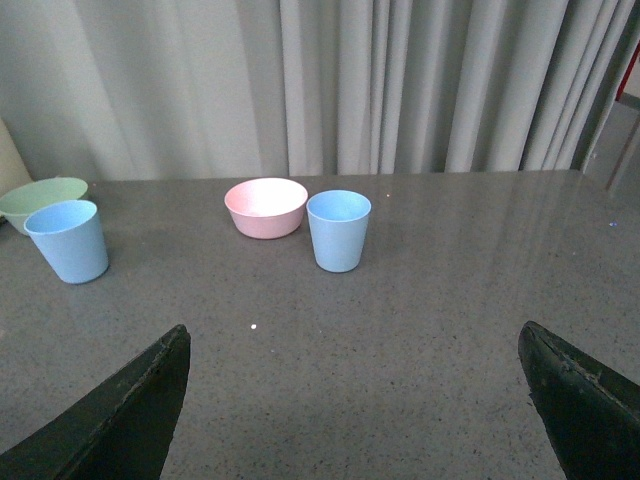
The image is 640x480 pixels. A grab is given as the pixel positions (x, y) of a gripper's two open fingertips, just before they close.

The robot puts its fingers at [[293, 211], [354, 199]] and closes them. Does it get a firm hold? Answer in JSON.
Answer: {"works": false, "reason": "misses"}

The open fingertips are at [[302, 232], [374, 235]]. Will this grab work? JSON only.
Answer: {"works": true}

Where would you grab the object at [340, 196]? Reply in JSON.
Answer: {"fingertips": [[301, 224], [374, 226]]}

